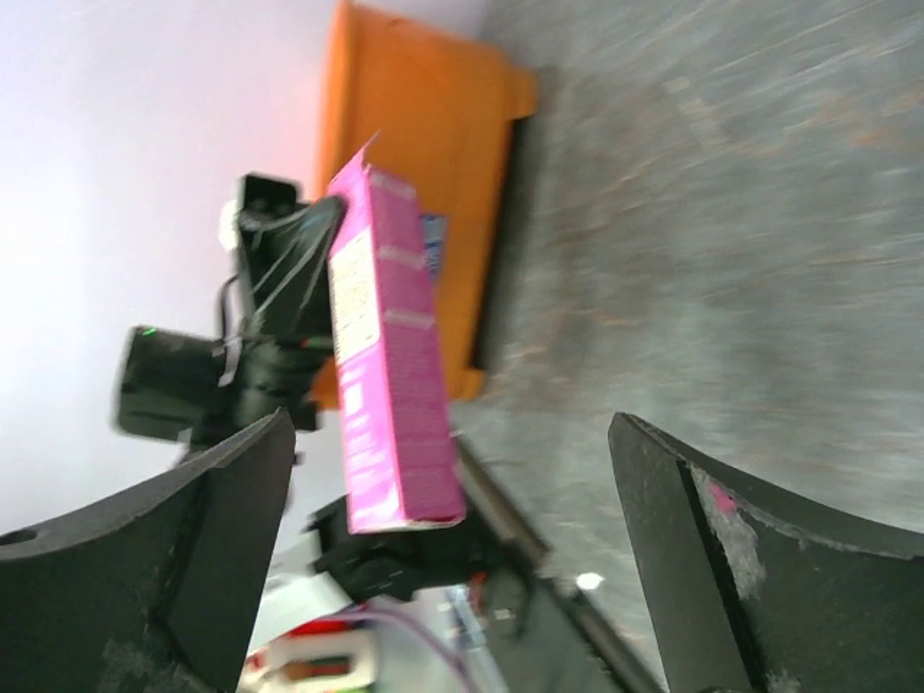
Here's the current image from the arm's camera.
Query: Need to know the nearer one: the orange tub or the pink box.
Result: the pink box
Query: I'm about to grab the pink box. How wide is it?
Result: 4.8 centimeters
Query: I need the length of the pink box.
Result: 16.0 centimeters
